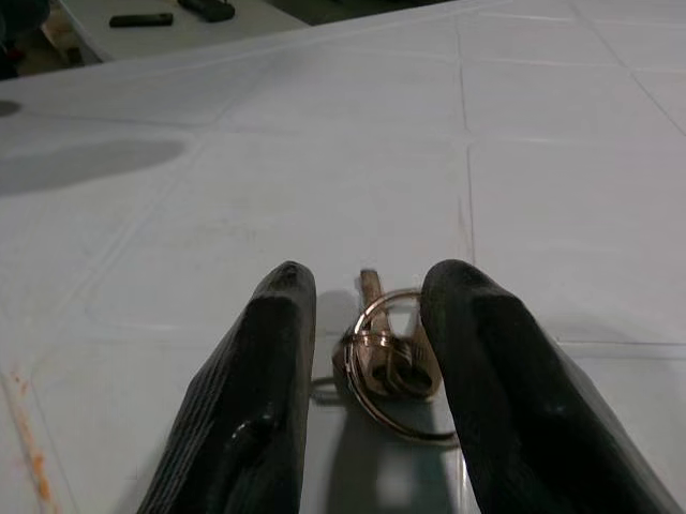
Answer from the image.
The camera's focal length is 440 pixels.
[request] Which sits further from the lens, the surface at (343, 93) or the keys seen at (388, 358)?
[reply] The surface at (343, 93) is farther.
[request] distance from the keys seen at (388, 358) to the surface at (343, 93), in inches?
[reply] Roughly 6.1 inches in a straight line.
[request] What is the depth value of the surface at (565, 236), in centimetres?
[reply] The camera is 14.8 centimetres from the surface at (565, 236).
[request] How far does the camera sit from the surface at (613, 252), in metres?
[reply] Roughly 0.143 metres from the viewpoint.
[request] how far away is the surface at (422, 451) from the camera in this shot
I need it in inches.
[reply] The surface at (422, 451) sits about 3.9 inches away.
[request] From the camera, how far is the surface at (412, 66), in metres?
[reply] Roughly 0.251 metres.
